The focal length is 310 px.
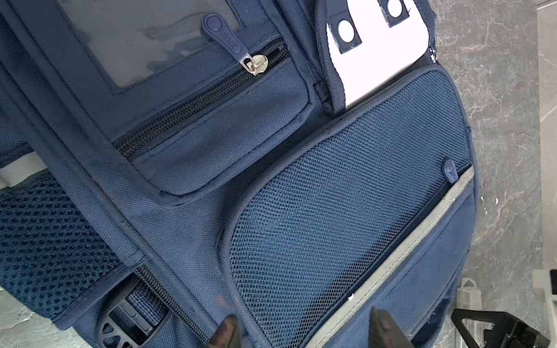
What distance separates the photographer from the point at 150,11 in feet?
0.57

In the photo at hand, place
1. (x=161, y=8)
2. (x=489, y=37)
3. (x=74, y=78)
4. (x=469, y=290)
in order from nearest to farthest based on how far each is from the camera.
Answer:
(x=74, y=78) → (x=161, y=8) → (x=469, y=290) → (x=489, y=37)

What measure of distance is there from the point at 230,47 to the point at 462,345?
0.47 metres

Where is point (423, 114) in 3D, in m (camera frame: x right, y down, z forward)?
(0.120, -0.046, 0.242)

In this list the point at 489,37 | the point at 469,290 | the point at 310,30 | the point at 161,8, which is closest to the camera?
the point at 161,8

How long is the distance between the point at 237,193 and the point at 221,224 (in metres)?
0.02

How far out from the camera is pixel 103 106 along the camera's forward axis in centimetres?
15.8

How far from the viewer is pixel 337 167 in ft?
0.66

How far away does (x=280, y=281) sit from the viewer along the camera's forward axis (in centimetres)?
18.6

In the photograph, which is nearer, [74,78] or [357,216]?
[74,78]

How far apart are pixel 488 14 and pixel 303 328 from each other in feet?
1.86

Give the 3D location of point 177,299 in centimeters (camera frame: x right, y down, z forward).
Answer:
(-5.6, 6.6, 18.5)

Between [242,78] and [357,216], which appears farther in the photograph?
[357,216]

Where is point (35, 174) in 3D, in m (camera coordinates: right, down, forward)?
(-0.121, 0.000, 0.167)

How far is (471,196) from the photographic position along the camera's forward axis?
0.28 meters

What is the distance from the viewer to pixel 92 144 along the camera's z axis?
0.16 m

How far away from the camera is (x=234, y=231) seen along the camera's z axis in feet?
0.56

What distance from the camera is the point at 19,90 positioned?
0.492ft

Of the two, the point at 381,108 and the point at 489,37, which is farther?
the point at 489,37

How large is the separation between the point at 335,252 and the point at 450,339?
32.9 cm

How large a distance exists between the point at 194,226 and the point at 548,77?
775mm

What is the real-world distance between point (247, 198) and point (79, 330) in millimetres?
109

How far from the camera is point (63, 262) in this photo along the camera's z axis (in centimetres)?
17.0
